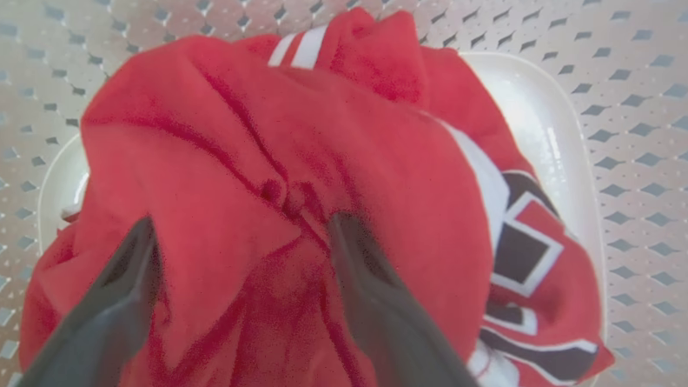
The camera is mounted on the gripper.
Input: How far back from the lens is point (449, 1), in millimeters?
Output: 156 millimeters
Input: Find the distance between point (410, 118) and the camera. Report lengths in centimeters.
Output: 11.5 centimeters
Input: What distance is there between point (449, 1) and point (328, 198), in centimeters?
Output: 9.0 centimeters
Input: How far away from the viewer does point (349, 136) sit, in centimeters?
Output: 10.5 centimeters
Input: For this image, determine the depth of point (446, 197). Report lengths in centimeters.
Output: 11.4 centimeters
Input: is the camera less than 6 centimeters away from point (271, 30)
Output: no
